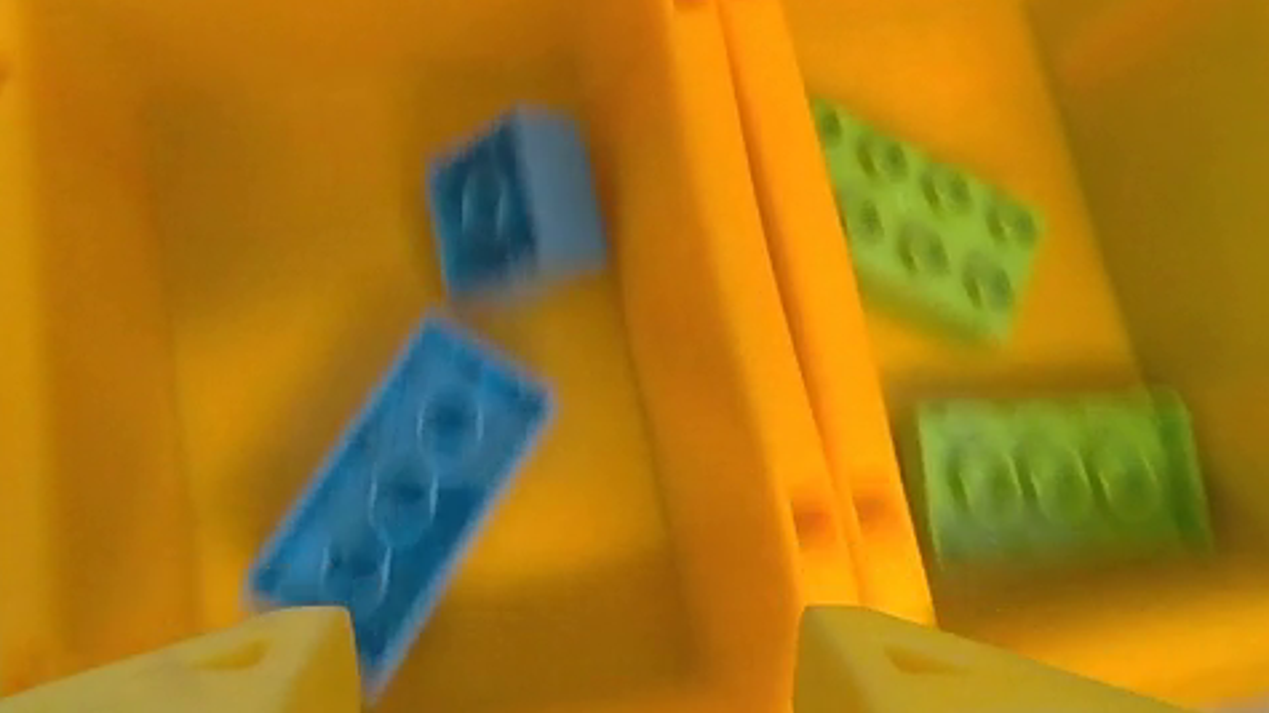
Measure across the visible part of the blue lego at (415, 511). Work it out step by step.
Real span ~ 3.2 cm
Opposite edges: (329, 455), (467, 546)
Span in pixels = sqrt((467 - 329)**2 + (546 - 455)**2) = 165 px
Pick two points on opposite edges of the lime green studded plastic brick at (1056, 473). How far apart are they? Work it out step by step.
Real span ~ 3.4 cm
Opposite edges: (1053, 401), (1061, 558)
Span in pixels = sqrt((1061 - 1053)**2 + (558 - 401)**2) = 157 px
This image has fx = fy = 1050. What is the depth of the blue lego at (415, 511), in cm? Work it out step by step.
Distance = focal length * real span / span in pixels = 1050 * 3.2 / 165 = 20.4 cm
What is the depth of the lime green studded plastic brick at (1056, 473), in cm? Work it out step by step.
Distance = focal length * real span / span in pixels = 1050 * 3.4 / 157 = 22.7 cm
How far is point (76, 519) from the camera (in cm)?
15.3
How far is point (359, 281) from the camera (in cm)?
23.2
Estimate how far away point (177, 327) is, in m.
0.23
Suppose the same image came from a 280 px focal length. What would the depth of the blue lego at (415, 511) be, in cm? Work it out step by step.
Distance = focal length * real span / span in pixels = 280 * 3.2 / 165 = 5.4 cm
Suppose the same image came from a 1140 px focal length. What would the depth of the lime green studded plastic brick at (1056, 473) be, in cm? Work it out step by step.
Distance = focal length * real span / span in pixels = 1140 * 3.4 / 157 = 24.7 cm
